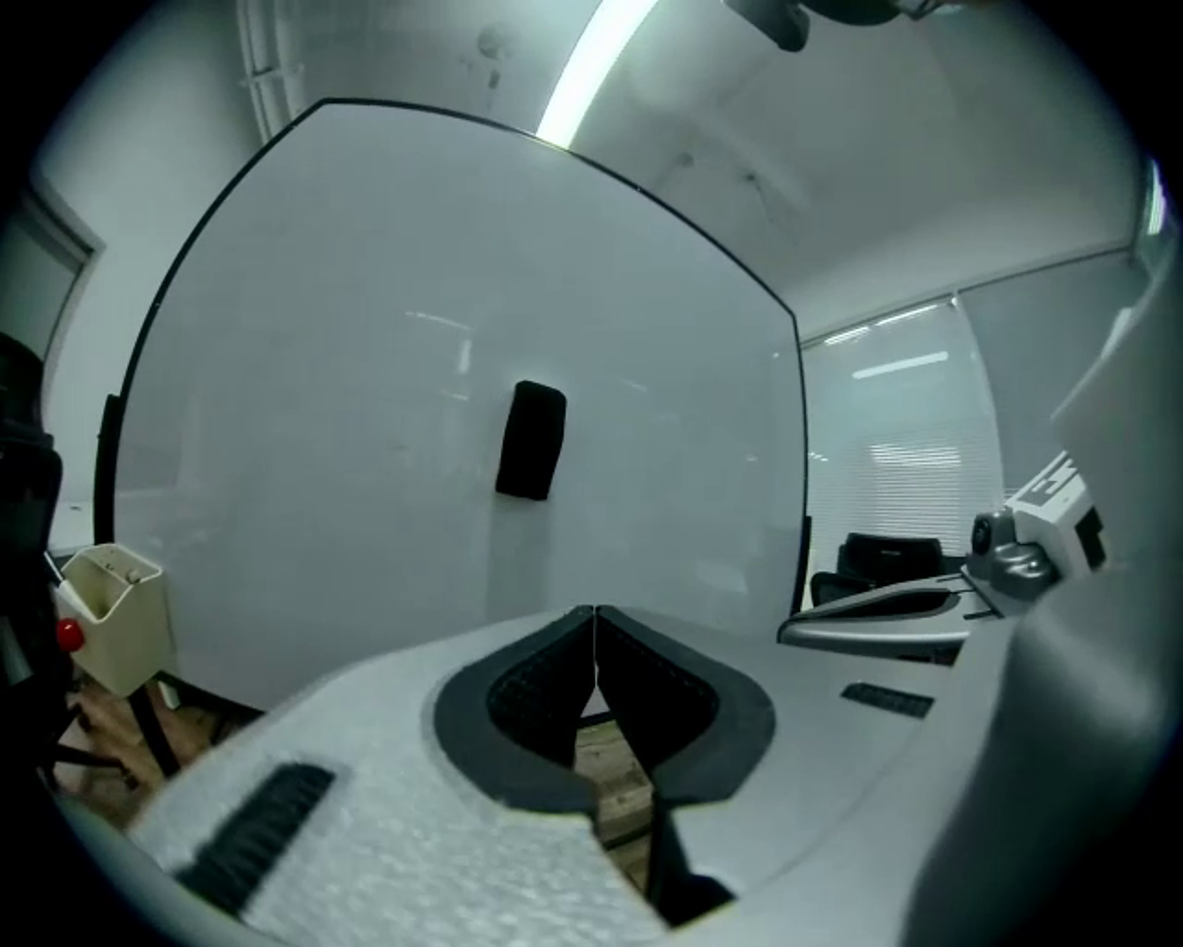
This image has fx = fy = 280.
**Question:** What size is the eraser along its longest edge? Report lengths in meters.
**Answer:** It's about 0.112 metres long.

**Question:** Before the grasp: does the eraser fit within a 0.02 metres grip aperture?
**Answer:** No.

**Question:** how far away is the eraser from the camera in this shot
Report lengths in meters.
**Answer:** About 0.258 metres.

